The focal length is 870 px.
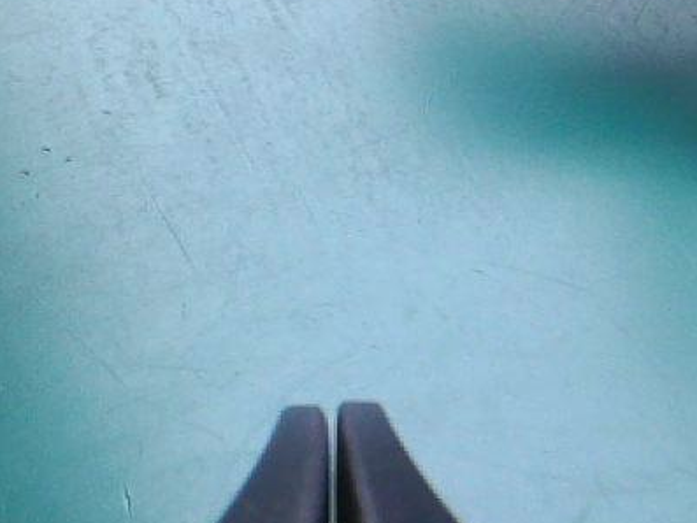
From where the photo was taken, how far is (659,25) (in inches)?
16.75

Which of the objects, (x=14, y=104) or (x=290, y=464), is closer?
(x=290, y=464)

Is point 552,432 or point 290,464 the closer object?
point 290,464

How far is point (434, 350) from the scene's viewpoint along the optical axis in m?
0.323

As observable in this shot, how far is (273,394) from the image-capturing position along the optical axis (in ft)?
1.010

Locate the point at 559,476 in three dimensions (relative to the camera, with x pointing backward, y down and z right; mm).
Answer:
(-303, 74, 72)

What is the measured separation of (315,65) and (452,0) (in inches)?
3.23

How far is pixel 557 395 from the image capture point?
318mm

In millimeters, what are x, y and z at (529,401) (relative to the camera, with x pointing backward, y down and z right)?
(-316, 50, 65)

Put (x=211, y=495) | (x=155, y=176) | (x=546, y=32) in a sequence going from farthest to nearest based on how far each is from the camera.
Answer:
(x=546, y=32) > (x=155, y=176) > (x=211, y=495)

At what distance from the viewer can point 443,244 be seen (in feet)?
1.140

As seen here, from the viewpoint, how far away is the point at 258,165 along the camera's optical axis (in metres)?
0.359

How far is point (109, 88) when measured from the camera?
1.227 ft

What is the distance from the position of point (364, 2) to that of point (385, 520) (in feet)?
1.191

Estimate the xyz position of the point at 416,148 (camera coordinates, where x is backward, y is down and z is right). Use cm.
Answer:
(-37.2, -4.9, 2.9)

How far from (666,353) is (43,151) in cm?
25.8

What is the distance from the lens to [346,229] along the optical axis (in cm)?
34.7

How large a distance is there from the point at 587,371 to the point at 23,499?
201 millimetres

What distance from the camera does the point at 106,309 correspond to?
12.56 inches

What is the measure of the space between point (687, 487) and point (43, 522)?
215 millimetres

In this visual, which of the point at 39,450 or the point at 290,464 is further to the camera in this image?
the point at 39,450

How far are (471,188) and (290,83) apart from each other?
0.094m

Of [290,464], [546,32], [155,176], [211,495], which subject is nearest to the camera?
[290,464]
